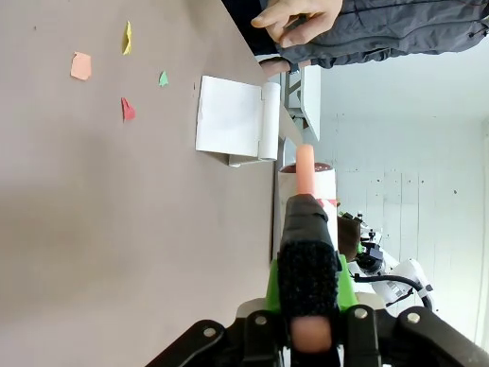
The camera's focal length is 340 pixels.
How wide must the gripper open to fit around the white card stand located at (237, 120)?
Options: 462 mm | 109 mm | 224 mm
109 mm
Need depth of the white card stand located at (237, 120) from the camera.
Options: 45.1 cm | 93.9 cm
45.1 cm
